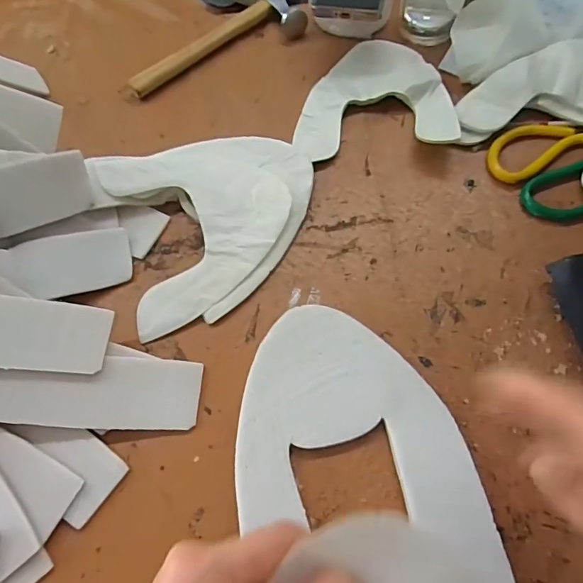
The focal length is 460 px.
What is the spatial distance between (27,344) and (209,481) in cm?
18.0

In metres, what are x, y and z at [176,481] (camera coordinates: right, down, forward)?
(-0.089, 0.148, 0.355)

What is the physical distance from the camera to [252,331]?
401 mm

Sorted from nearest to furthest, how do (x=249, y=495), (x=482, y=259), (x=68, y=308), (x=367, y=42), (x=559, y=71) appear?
(x=249, y=495), (x=68, y=308), (x=482, y=259), (x=559, y=71), (x=367, y=42)

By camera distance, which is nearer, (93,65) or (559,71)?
(559,71)

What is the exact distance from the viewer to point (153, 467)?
359mm

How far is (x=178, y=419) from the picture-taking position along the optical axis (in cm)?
37.1

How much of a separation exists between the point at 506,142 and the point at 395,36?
0.208m

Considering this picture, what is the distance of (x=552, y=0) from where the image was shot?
499mm

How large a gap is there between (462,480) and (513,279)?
0.594ft

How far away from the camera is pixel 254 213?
43.9 cm

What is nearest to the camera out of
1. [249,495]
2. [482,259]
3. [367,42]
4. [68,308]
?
[249,495]

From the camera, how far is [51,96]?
0.540 m

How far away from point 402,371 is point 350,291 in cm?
8.7

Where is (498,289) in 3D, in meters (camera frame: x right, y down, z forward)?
(0.183, -0.002, 0.402)

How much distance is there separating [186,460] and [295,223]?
0.753 feet

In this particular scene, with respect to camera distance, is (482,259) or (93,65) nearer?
(482,259)

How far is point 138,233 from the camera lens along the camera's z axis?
1.453ft

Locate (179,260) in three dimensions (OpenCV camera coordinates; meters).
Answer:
(-0.108, -0.030, 0.439)

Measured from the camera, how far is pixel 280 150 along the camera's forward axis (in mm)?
470

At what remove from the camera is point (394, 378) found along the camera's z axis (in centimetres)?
36.4

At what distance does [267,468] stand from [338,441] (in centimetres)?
5.8

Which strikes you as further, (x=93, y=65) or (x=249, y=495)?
(x=93, y=65)
